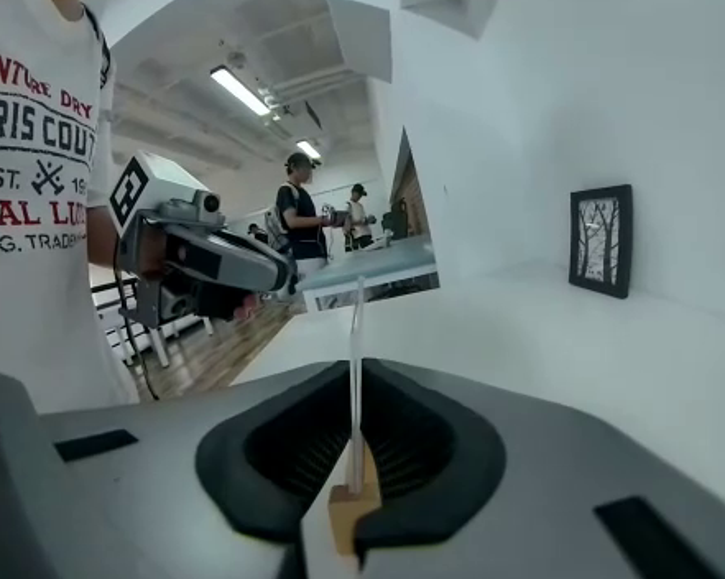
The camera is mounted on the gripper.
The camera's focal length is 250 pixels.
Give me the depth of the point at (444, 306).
~44.6 cm

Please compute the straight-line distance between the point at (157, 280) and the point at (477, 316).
~41.3 cm

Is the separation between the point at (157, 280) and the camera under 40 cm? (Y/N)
Y

